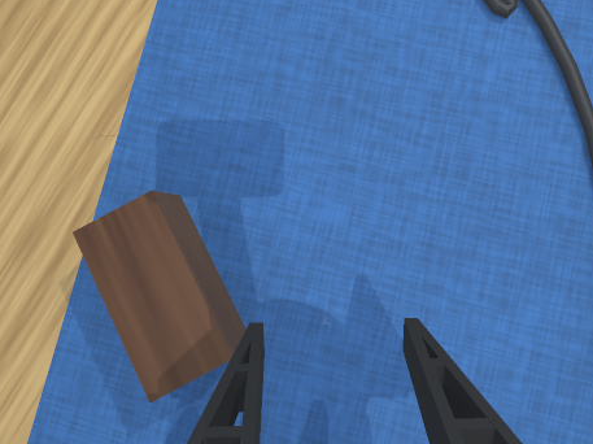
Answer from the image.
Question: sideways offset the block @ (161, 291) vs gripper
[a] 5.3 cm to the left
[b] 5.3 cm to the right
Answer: [a] 5.3 cm to the left

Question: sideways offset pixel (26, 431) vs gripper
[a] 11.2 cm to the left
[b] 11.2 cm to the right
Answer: [a] 11.2 cm to the left

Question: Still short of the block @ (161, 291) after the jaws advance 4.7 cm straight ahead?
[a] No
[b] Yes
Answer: [a] No

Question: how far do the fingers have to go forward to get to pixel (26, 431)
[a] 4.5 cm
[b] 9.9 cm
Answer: [a] 4.5 cm

